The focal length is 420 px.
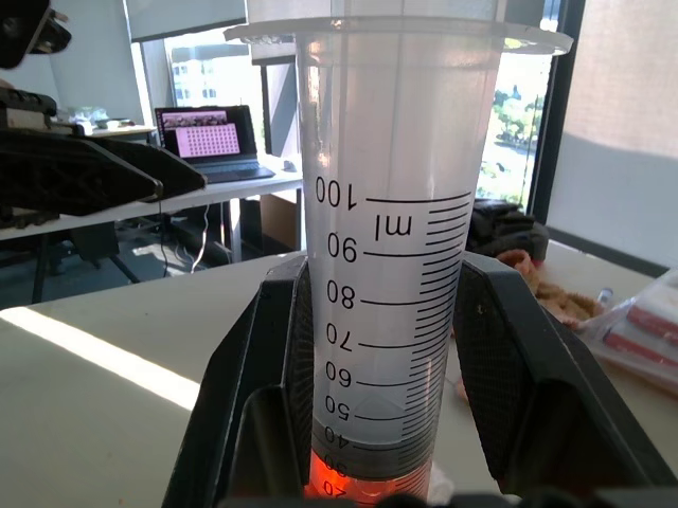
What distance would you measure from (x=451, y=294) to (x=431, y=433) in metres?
0.037

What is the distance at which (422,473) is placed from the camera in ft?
0.330

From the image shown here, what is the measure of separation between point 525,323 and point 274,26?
0.206ft

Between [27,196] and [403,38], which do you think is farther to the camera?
[27,196]

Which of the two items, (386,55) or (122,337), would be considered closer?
(386,55)

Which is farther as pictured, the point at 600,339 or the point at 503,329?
the point at 600,339

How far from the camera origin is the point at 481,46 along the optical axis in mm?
66

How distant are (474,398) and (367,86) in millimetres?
59

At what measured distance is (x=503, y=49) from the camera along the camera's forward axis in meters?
0.070

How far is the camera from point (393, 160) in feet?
0.223

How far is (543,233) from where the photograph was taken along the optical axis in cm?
59.9

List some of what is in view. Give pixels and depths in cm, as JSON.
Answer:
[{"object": "little red liquid", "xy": [360, 482], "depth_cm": 9.4}, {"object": "marked barrel", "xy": [387, 243], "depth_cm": 7.3}]

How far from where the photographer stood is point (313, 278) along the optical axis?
86mm

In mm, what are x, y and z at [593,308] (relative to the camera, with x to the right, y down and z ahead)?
(279, 59, 449)

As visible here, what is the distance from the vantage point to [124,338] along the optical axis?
1.477 ft

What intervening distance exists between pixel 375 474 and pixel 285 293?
0.049m

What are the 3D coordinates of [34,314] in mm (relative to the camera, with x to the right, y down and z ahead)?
(-362, 73, 498)

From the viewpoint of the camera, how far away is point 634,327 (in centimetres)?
36.3
